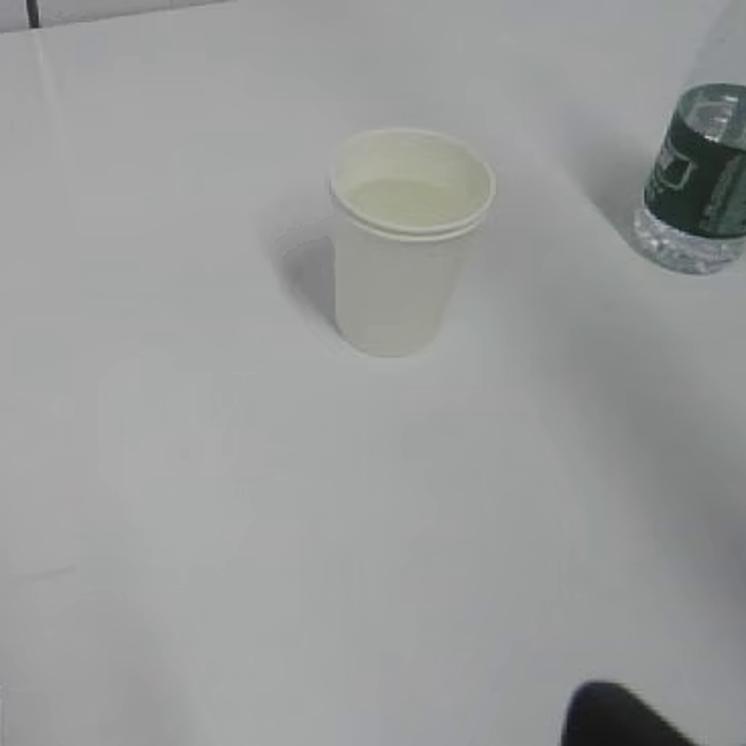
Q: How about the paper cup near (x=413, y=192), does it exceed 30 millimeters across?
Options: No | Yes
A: Yes
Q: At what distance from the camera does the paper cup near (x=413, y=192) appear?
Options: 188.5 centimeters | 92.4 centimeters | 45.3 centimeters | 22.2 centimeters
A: 45.3 centimeters
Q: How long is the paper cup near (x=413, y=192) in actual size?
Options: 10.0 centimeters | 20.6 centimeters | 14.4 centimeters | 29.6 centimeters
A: 10.0 centimeters
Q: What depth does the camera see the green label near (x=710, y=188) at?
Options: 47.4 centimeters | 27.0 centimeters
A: 47.4 centimeters
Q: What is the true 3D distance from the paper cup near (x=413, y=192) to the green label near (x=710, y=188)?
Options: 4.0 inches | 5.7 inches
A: 5.7 inches
